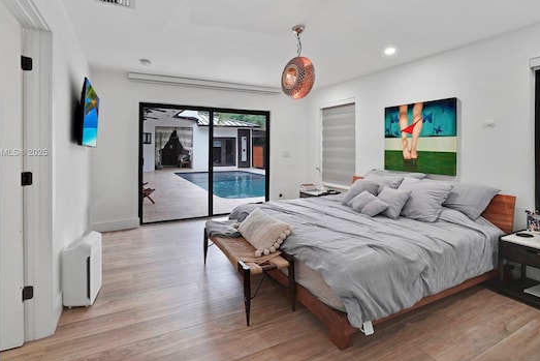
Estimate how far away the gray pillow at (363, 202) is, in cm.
324.8
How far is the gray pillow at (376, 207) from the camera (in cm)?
302.9
